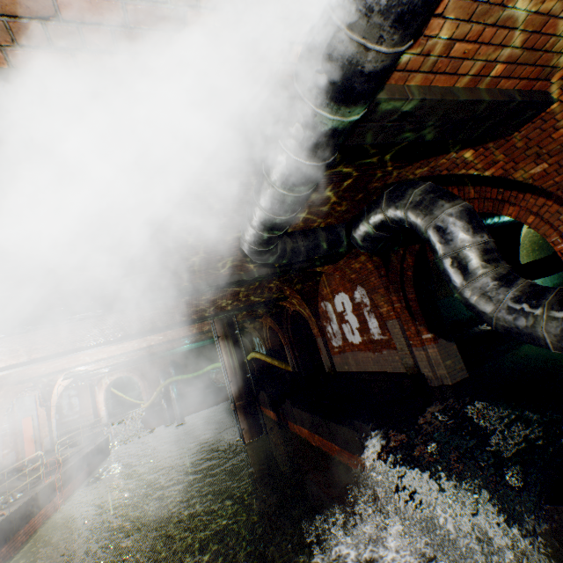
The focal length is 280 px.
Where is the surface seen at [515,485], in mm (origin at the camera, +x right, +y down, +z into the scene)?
(3087, 2682, 3707)

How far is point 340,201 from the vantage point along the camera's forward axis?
5.40 metres

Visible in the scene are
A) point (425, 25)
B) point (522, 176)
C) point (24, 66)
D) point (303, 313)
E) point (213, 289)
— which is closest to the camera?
point (24, 66)

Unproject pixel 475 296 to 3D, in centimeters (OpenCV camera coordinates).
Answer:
(209, 17, 303)

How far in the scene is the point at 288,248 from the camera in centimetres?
533

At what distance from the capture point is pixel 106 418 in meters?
25.6

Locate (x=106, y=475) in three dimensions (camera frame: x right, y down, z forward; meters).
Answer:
(-10.96, 12.11, 17.58)

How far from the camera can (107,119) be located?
71.9 inches

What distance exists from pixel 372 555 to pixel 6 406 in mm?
16064

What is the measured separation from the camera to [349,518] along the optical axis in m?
8.62

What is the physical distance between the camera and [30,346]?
8430 mm

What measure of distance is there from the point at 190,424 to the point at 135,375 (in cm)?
724

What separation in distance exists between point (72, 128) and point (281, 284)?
30.8 feet

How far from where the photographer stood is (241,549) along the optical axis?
478 inches

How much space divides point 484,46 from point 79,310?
281 inches

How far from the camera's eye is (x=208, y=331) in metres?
15.9

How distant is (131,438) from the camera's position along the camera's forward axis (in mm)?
23953

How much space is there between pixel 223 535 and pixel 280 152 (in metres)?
17.3

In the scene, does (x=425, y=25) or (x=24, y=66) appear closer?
(x=24, y=66)

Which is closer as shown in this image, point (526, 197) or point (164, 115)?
point (164, 115)

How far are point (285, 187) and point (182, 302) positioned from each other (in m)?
7.36

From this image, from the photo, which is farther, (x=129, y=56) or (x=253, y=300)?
(x=253, y=300)

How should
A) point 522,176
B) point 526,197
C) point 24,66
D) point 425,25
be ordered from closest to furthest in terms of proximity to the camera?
point 24,66, point 425,25, point 522,176, point 526,197
